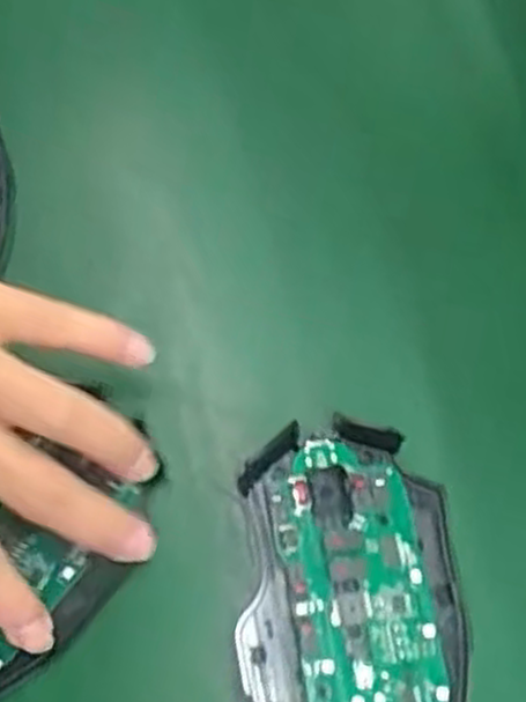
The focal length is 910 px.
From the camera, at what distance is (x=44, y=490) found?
26.9cm

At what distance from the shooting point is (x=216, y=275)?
1.049 metres

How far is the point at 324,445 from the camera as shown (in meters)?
0.317

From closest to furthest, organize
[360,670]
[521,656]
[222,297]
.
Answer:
1. [360,670]
2. [521,656]
3. [222,297]

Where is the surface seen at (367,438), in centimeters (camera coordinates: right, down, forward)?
(3.5, 3.0, 32.0)

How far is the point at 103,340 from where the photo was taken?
0.284m

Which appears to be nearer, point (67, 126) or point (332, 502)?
point (332, 502)

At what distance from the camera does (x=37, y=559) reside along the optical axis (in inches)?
11.89

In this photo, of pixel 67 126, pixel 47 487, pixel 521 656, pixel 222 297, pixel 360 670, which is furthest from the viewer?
pixel 67 126

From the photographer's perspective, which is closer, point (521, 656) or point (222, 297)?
point (521, 656)

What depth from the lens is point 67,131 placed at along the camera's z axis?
1340 millimetres

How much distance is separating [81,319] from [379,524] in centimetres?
12.0

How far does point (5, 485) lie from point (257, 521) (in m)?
0.093

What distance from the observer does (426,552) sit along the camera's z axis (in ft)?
1.036

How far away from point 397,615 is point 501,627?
6.8cm

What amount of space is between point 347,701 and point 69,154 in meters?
1.175

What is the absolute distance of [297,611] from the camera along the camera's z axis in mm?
301

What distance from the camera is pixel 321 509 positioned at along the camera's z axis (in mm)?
319

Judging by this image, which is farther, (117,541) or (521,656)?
(521,656)

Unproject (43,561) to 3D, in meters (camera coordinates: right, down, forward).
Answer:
(-0.074, 0.071, 0.302)

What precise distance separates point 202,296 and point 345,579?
0.792m

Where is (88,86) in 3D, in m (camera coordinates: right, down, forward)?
(-0.257, -0.390, 1.319)
